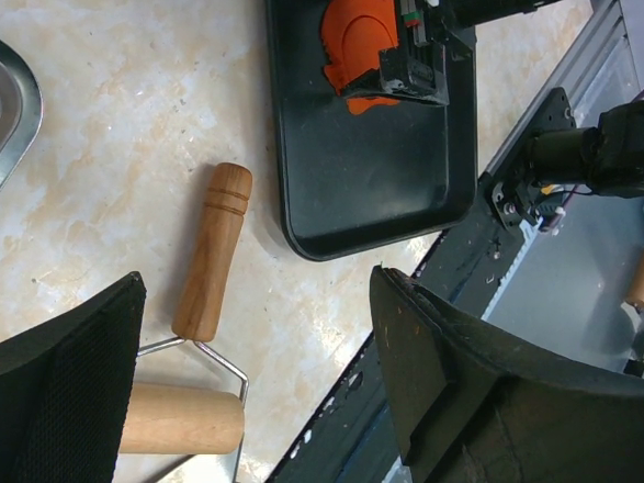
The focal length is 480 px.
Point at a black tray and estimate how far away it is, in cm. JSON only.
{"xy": [377, 167], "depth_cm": 42.1}
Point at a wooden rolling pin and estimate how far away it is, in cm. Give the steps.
Pixel: (232, 180)
Edge pixels: (191, 340), (234, 165)
Size in pixels = sqrt((234 - 191)**2 + (340 - 165)**2) = 180 px
Physical size ~ 11.5 cm
Distance from the camera = focal length * physical size / size in pixels = 480 * 11.5 / 180 = 30.7 cm
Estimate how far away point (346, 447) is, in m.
0.422
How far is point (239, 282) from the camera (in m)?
0.349
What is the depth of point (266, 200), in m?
0.356
